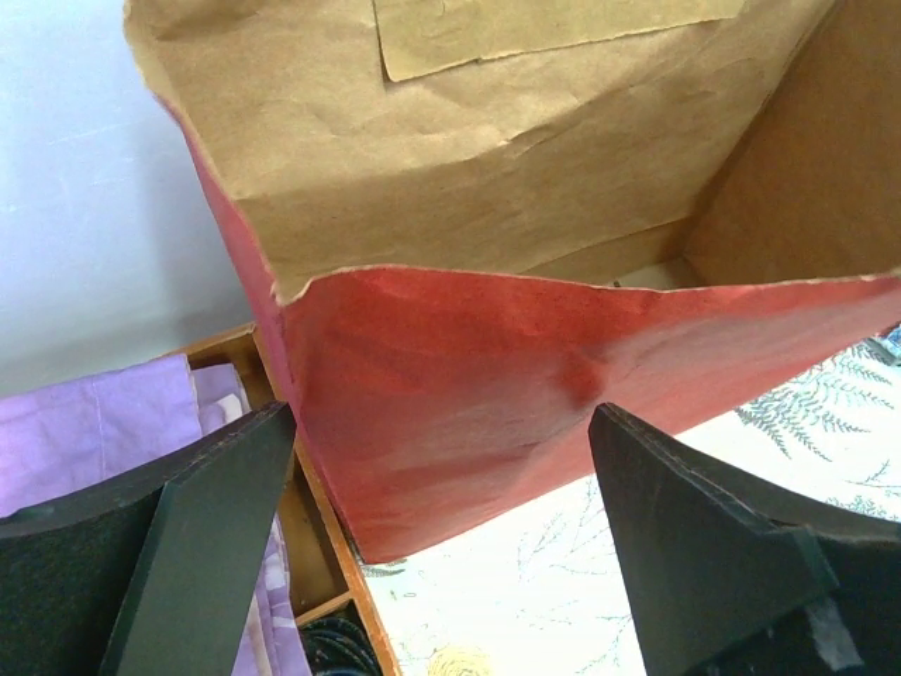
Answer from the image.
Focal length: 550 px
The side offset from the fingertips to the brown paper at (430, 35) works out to 0.4 cm to the left.
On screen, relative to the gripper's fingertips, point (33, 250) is higher.
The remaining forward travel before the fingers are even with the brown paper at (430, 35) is 12.3 cm.
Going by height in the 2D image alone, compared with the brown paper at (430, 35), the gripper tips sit lower.
